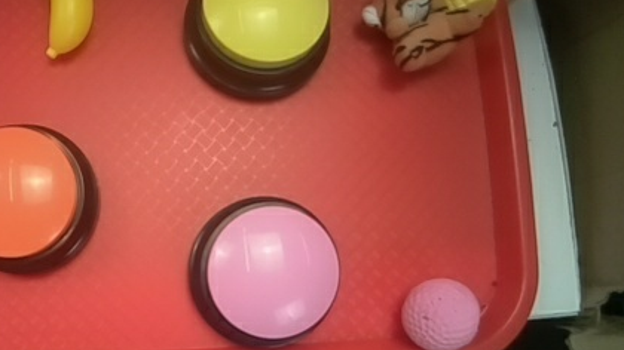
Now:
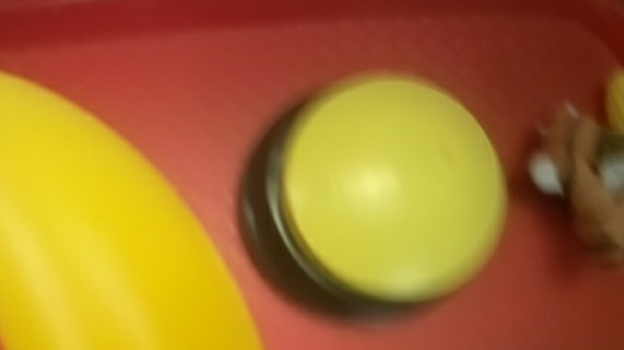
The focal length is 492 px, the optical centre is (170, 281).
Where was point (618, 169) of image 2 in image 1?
[411, 4]
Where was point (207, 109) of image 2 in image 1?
out of view
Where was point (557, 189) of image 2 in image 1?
[377, 22]
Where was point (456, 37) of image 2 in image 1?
out of view
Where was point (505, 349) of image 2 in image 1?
[346, 126]
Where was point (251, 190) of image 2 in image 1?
[187, 12]
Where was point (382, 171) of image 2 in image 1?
out of view
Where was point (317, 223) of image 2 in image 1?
[215, 17]
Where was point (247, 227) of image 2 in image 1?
[184, 36]
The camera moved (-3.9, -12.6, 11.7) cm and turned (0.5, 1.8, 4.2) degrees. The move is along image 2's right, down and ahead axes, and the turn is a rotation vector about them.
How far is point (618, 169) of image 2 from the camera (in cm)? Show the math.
Same point in image 1: (411, 4)
Lens distortion: too large to triangulate
Depth ≈ 15.7 cm
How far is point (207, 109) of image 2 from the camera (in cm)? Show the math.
Same point in image 1: out of view, so can't triangulate
Depth ≈ 18.2 cm
